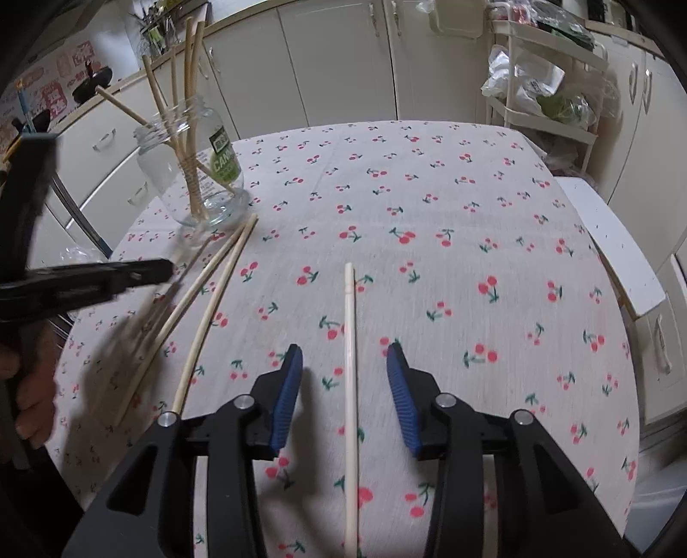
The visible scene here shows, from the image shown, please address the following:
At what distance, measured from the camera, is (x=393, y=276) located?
15.5 cm

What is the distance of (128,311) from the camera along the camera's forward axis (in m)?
0.18

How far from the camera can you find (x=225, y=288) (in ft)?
0.57

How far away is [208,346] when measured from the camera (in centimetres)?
14.7

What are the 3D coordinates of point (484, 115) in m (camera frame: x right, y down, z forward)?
(0.503, -0.625, 0.707)

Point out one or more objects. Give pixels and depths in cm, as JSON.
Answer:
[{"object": "pale chopstick", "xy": [350, 344], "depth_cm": 13.4}, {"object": "tablecloth", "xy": [430, 192], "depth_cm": 19.3}]

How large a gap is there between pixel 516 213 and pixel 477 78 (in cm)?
83.9

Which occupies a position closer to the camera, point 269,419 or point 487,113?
point 269,419

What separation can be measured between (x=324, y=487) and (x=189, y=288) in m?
0.17

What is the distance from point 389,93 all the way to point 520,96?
0.48 meters

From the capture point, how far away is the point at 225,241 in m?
0.20

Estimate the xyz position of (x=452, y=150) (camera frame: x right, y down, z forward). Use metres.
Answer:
(0.109, -0.140, 0.226)

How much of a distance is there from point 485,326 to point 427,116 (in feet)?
3.21

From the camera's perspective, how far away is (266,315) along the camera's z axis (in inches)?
6.07

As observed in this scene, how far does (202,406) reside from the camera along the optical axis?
0.12 m

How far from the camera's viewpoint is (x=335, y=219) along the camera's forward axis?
0.634ft

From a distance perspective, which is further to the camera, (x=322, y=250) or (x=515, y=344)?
(x=322, y=250)

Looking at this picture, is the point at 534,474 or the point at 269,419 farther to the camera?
the point at 269,419
